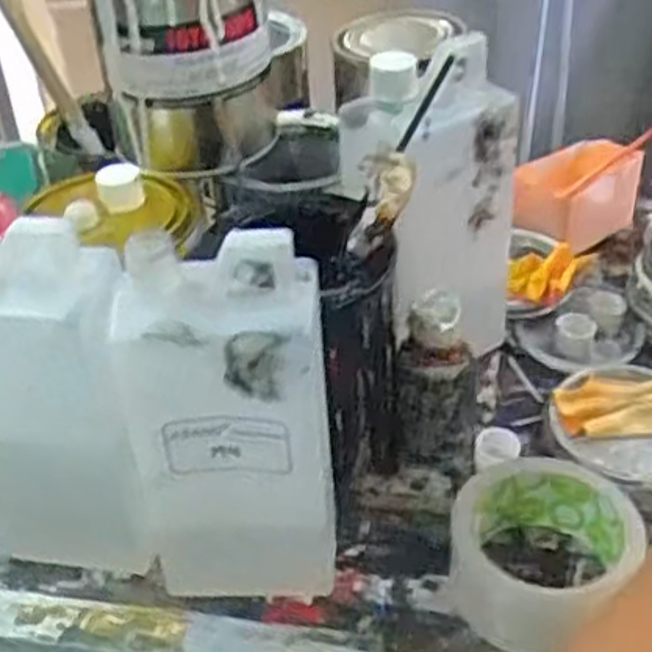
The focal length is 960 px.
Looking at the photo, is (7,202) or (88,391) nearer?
(88,391)

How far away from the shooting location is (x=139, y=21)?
1.766ft

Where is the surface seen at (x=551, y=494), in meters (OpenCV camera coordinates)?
(0.128, 0.096, 0.552)

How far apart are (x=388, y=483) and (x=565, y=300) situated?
0.693 feet

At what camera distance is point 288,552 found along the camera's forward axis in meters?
0.52

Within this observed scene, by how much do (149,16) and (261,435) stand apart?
0.25m

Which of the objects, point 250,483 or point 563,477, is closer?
point 250,483

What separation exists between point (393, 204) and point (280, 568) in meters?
0.20

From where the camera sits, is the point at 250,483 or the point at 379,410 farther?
the point at 379,410

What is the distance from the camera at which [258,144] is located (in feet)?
2.05

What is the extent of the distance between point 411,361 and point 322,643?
0.16m

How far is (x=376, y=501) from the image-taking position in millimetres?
577

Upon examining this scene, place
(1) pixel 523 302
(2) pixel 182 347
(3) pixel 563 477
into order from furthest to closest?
(1) pixel 523 302 > (3) pixel 563 477 > (2) pixel 182 347

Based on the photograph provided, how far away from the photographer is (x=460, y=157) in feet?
1.81

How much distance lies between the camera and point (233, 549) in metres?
0.52

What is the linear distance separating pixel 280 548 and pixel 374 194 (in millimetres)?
193

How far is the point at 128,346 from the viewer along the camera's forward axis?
1.397ft

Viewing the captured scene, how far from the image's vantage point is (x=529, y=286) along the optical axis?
0.70 meters

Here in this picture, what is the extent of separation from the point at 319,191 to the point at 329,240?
3.7 centimetres

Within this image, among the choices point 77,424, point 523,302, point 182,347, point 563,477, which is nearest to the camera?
point 182,347

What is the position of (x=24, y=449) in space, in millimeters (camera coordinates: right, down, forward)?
(-157, 64, 498)

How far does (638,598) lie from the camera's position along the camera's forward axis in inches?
14.46

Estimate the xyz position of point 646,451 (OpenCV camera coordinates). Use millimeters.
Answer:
(197, 77, 599)
